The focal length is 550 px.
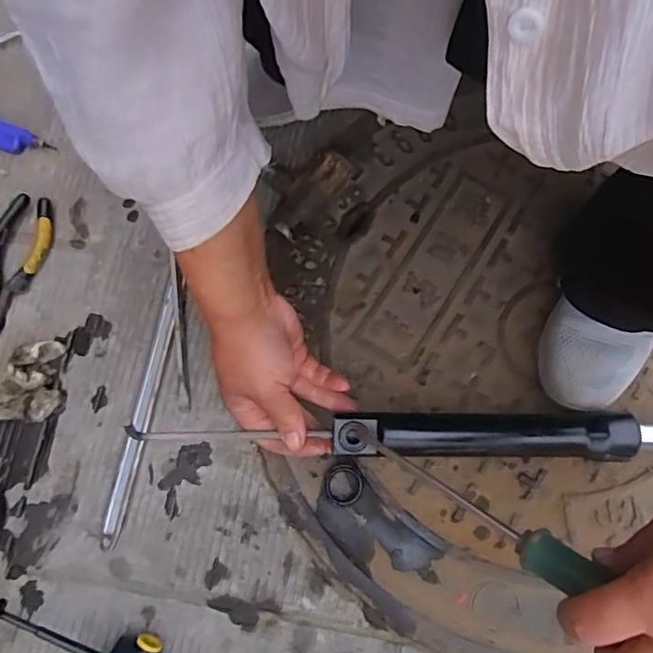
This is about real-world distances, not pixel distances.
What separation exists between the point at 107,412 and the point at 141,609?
0.175 meters

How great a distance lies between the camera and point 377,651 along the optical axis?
443 millimetres

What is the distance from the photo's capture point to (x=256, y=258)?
0.392 meters

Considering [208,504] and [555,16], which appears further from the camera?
[208,504]

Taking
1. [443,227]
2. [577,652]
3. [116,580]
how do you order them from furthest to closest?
[443,227]
[116,580]
[577,652]

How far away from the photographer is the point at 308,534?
47.8 cm

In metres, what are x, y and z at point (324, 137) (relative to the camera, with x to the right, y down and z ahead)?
(0.000, -0.194, 0.586)

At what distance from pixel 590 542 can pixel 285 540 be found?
267 millimetres

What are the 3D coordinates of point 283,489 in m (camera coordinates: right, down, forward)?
(-0.037, 0.146, 0.491)

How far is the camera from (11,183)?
24.27 inches

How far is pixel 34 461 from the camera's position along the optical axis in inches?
20.52

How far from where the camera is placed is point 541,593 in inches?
17.70

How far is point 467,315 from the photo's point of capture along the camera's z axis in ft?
1.745

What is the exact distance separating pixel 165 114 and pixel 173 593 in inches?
14.95

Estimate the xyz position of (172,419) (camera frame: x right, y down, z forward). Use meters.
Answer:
(-0.139, 0.087, 0.521)

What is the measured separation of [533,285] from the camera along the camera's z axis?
0.536 metres

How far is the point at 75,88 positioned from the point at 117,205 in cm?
30.6

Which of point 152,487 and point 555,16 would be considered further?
point 152,487

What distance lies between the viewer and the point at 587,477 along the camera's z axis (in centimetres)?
47.5

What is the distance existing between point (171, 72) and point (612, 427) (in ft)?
1.330

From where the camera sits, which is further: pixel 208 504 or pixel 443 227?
pixel 443 227

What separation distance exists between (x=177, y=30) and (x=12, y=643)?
1.606ft

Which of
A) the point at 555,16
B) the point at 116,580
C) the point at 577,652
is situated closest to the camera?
the point at 555,16
